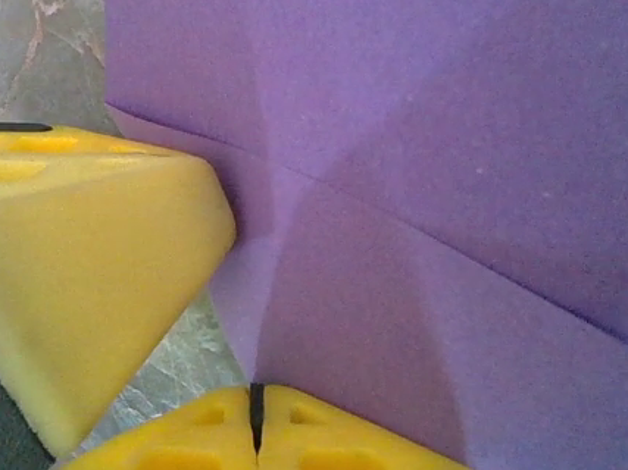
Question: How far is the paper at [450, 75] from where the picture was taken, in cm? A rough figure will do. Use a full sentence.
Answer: The z-distance from the camera to the paper at [450, 75] is 6 centimetres.

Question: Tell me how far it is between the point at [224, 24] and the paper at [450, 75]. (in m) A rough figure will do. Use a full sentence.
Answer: As the crow flies, the point at [224, 24] to the paper at [450, 75] is 0.04 metres.

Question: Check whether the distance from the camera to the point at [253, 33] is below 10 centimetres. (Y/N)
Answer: Y

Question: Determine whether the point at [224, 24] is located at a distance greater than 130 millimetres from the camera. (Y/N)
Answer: N

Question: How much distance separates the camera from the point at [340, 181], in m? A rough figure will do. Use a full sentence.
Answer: The distance between the lens and the point at [340, 181] is 0.07 metres.

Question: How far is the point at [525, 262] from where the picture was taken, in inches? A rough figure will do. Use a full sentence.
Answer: Seen from the camera, the point at [525, 262] lies at a depth of 2 inches.

